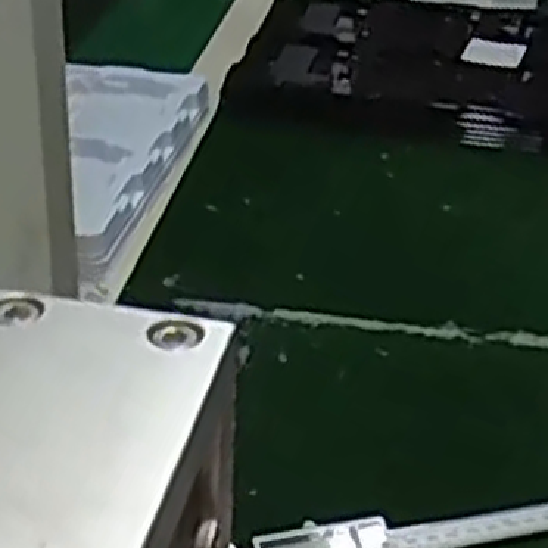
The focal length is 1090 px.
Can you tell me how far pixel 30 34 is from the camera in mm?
468

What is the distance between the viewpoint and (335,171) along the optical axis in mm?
785

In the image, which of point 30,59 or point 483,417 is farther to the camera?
point 483,417

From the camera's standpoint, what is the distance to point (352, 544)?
1.517 ft

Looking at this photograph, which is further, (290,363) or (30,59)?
(290,363)

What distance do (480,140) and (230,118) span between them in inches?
7.91

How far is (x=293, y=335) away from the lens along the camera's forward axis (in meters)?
0.623

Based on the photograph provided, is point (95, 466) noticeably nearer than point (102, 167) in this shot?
Yes

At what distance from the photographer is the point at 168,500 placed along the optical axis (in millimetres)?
158

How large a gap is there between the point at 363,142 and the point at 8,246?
0.378m

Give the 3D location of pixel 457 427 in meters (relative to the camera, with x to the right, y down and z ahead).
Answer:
(0.100, 0.084, 0.587)

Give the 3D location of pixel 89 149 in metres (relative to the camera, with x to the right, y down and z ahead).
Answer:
(-0.128, -0.086, 0.758)

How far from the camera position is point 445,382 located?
0.608m

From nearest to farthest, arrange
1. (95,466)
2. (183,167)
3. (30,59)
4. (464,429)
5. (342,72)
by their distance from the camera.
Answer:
(95,466), (30,59), (464,429), (183,167), (342,72)

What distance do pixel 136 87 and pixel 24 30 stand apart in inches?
15.79

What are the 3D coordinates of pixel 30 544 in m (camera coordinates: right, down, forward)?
(-0.033, 0.037, 0.149)

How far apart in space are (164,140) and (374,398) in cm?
27.8

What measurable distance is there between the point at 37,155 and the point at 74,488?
35.8 centimetres

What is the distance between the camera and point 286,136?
826 mm

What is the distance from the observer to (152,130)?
2.699 feet

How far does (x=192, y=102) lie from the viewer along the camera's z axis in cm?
83.2

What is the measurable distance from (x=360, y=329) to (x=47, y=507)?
1.579 ft

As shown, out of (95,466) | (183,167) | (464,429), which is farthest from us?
(183,167)
